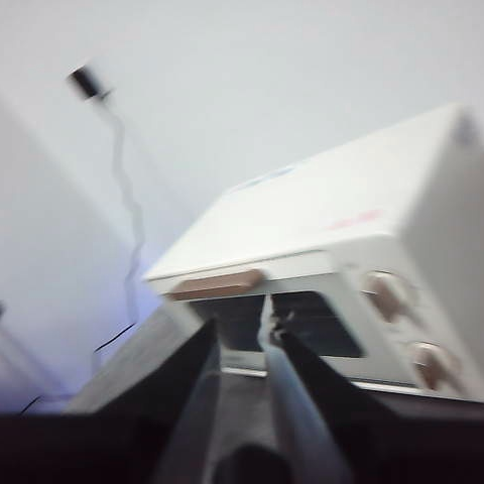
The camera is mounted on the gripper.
The oven at pixel (349, 223) is at a depth of 0.345 meters.
Measured left/right from the fingertips, the oven at pixel (349, 223) sits 0.079 meters right.
